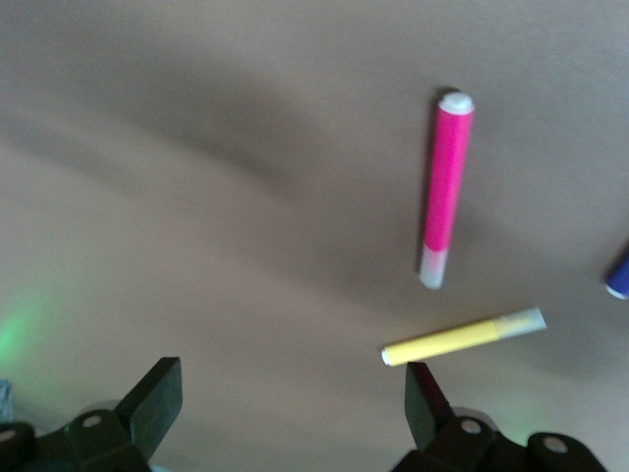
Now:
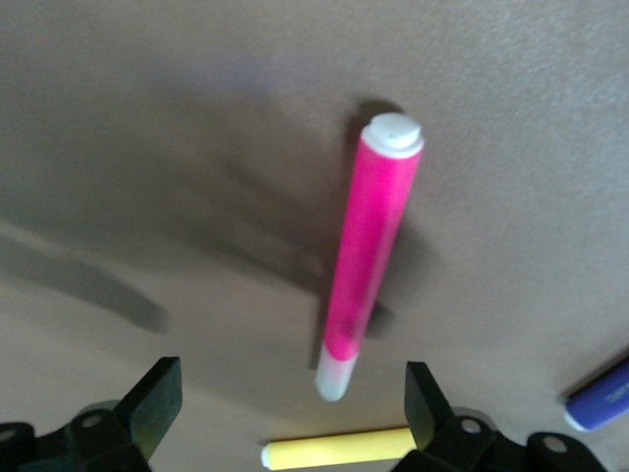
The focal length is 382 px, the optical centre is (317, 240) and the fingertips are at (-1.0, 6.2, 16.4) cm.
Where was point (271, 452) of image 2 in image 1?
[389, 350]
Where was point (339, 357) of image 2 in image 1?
[437, 248]
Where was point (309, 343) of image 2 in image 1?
[414, 247]
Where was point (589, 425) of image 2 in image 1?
[627, 291]
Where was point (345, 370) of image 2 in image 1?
[441, 259]
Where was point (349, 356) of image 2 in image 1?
[443, 247]
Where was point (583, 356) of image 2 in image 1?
[608, 238]
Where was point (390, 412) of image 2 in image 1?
[477, 305]
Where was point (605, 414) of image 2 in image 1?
out of view
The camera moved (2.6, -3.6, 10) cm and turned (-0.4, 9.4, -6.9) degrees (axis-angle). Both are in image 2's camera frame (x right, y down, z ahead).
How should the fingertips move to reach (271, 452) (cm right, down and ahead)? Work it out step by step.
Match in image 1: (389, 350)
Lens distortion: small
With the camera's turn undone = (389, 350) rotated by (0.4, -9.4, 6.9) degrees = (312, 350)
Disparity in y = 350 - 452 = -102 px
Pixels from centre = 350 - 240 = 110 px
Depth = (focal length * move down - pixels from centre * move ahead) / disparity = (382 * (-3.6) - 110 * 10) / (-102) = (-1375.2 - 1100) / (-102) = -2475.2 / (-102) = 24.3 cm
Right of the camera = (x - centre x) * depth / focal length = (271 - 317) * 24.3 / 382 = -2.9 cm
Down from the camera = (y - centre y) * depth / focal length = (452 - 240) * 24.3 / 382 = 13.5 cm
Offset = (right, down, depth) - fingertips = (-2.9, 13.5, 24.3) - (-1.0, 6.2, 16.4) = (-1.9, 7.3, 7.9) cm
If I closed now, would that point be between the fingertips? no
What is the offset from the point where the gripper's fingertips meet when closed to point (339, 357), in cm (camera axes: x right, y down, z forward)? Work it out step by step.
Match in image 1: (437, 248)
Lens distortion: small
With the camera's turn undone = (437, 248) rotated by (0.4, -9.4, 6.9) degrees = (369, 255)
Disparity in y = 255 - 357 = -102 px
Pixels from centre = 255 - 240 = 15 px
Depth = (focal length * move down - pixels from centre * move ahead) / disparity = (382 * (-3.6) - 15 * 10) / (-102) = (-1375.2 - 150) / (-102) = -1525.2 / (-102) = 15.0 cm
Right of the camera = (x - centre x) * depth / focal length = (339 - 317) * 15.0 / 382 = 0.9 cm
Down from the camera = (y - centre y) * depth / focal length = (357 - 240) * 15.0 / 382 = 4.6 cm
Offset = (right, down, depth) - fingertips = (0.9, 4.6, 15.0) - (-1.0, 6.2, 16.4) = (1.9, -1.6, -1.4) cm
If I closed now, would that point be between the fingertips? maybe
